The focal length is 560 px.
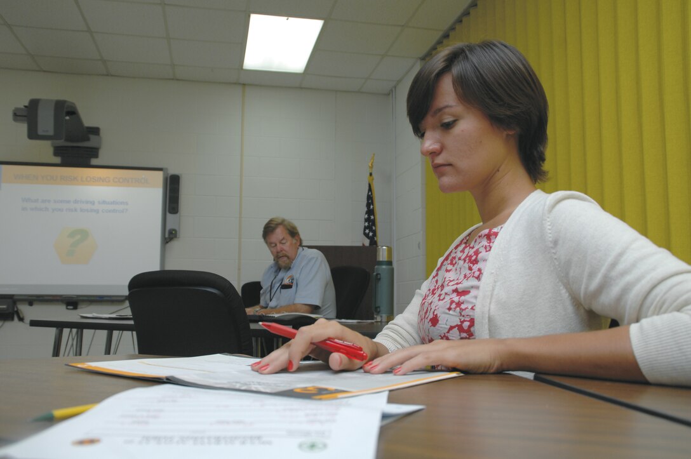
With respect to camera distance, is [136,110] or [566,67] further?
[136,110]

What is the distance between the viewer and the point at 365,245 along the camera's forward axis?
16.9 ft

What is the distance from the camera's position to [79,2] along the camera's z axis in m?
3.89

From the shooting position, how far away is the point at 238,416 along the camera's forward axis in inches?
14.4

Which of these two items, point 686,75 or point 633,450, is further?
point 686,75

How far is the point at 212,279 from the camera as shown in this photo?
174cm

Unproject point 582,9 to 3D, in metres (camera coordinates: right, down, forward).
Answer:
(1.19, -1.10, 2.81)

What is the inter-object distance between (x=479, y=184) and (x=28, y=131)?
14.1 ft

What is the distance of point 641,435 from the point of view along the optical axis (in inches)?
14.7

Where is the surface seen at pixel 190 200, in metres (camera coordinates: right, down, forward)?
(-1.44, -0.26, 5.18)

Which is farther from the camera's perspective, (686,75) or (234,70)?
(234,70)

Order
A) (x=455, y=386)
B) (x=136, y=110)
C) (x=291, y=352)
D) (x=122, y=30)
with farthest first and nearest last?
(x=136, y=110) → (x=122, y=30) → (x=291, y=352) → (x=455, y=386)

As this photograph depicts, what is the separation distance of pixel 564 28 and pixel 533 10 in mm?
367

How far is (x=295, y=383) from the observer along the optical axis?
1.94 feet

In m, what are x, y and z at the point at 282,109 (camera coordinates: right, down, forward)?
(-0.61, -1.16, 5.42)

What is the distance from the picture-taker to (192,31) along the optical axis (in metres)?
4.29

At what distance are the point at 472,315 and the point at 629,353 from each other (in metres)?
0.37

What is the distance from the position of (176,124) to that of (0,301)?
215 centimetres

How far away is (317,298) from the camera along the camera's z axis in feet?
12.9

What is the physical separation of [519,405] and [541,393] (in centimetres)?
9

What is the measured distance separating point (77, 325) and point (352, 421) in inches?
93.1

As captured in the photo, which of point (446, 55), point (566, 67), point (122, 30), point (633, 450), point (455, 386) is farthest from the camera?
point (122, 30)

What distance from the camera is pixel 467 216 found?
3.94 metres
